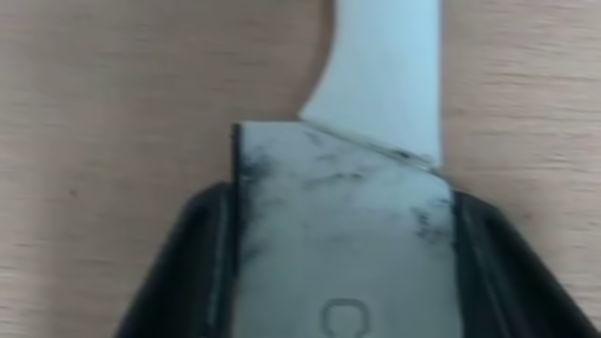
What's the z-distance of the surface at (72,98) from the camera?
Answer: 13.3 centimeters
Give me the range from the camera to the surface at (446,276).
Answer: 11.6 centimeters
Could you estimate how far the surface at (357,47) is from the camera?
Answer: 12.9 centimeters
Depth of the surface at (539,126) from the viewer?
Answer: 13.4 centimeters
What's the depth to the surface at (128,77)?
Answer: 13.5 centimeters
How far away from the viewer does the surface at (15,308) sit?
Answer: 11.9 centimeters
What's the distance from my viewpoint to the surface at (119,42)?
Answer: 13.7 centimeters
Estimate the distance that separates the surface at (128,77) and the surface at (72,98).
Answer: 1.3 centimeters
